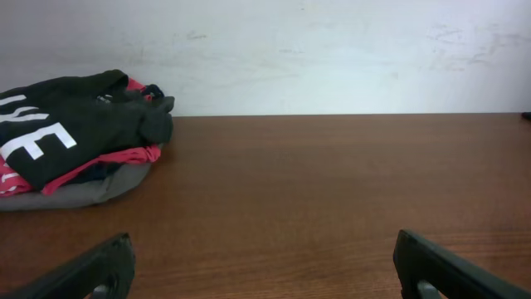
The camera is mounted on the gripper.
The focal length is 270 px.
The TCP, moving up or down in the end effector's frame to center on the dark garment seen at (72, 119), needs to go 4.4 cm down.
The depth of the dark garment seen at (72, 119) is 34.7 cm.
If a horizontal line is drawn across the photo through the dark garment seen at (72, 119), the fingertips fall below it.
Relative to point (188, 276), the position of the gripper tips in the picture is higher.
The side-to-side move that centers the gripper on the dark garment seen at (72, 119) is 25.3 cm left.
